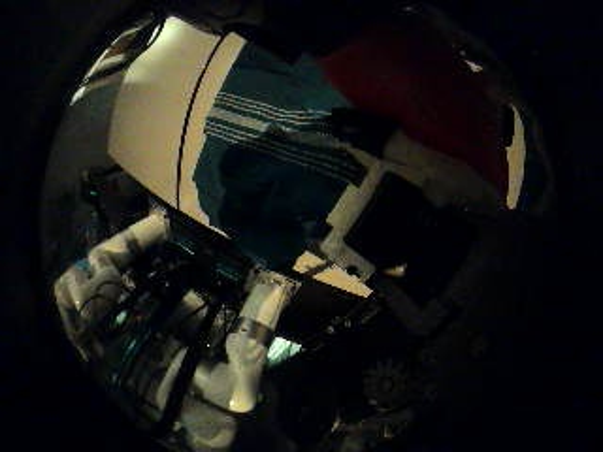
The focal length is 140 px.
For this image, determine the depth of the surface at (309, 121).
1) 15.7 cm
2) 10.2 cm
1)
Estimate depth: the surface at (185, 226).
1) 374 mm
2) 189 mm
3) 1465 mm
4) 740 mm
1)
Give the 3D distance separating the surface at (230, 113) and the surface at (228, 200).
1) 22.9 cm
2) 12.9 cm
2)
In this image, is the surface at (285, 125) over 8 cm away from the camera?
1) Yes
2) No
1)
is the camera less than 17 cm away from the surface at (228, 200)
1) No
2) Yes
1)
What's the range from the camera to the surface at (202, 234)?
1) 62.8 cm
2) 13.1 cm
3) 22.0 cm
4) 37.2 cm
4)
